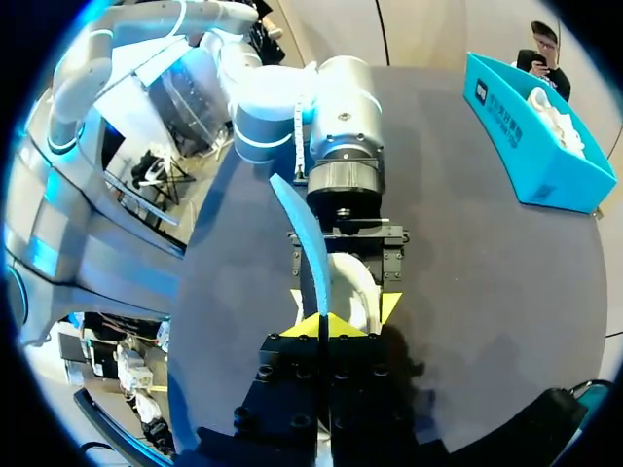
Operator: whats closer to the camera the point at (x=174, y=100) or the insole @ (x=306, y=239)
Robot: insole @ (x=306, y=239)
Operator: Is the point at (x=168, y=162) or the point at (x=182, y=346) the nearer one?
Robot: point at (x=182, y=346)
Operator: Please report the distance between the lens and the point at (x=264, y=125). Give it in inches. Just the number.
Robot: 9.4
Operator: Could you tell me how far apart the point at (x=219, y=120) and the insole @ (x=306, y=239) really are? Give it in inches. Just the number.
Robot: 100.6
Operator: I need to know which of the point at (x=219, y=120) and the point at (x=369, y=128) is farther from the camera.
Robot: point at (x=219, y=120)
Operator: How far does the camera sit from the point at (x=216, y=242)? Give it in inches. Just the number.
Robot: 13.7
